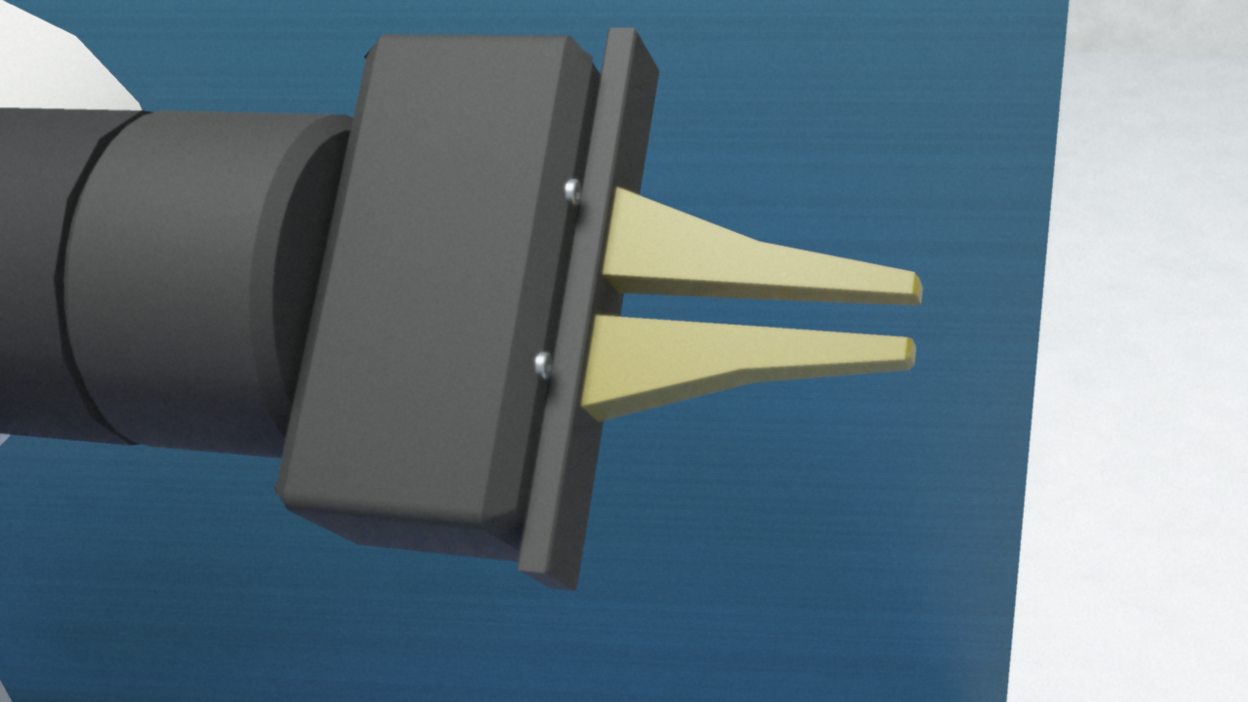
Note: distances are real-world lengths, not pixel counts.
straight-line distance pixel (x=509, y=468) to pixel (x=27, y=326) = 0.100 m
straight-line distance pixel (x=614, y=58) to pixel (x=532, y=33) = 0.267 m
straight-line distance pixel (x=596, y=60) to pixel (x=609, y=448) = 0.159 m
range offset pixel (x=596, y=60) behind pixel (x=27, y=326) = 0.266 m
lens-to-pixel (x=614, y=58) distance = 0.339 m
